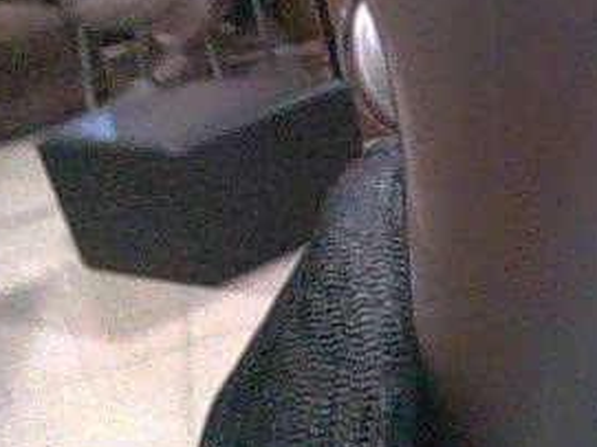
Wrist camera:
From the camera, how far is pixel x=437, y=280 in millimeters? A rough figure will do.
59mm
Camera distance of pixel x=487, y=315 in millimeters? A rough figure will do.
57mm
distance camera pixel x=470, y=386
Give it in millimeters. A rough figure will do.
61mm
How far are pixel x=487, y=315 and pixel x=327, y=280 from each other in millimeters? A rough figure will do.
16mm
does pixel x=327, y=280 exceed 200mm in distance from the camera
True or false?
false
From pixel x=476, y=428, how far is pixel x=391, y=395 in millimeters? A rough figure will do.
7mm
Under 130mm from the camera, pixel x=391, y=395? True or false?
true
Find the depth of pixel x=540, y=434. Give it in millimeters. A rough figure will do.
62mm
